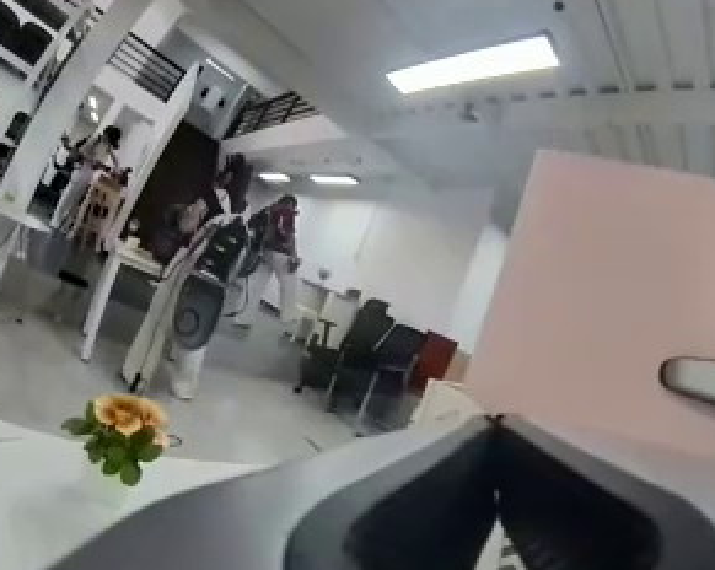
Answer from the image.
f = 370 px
Q: Range to the folder at 635,315 (m)?
A: 0.23 metres
Q: Which is farther out, pixel 470,286 or pixel 662,42?
A: pixel 470,286
Q: Of pixel 406,87 and pixel 308,401, which lies nearer to the camera?
A: pixel 406,87
Q: Is pixel 367,168 nearer to the camera than pixel 389,47, or the other way round?
A: pixel 389,47
Q: What's the z-distance of pixel 578,55 from the camera (m)?
A: 1.68 metres
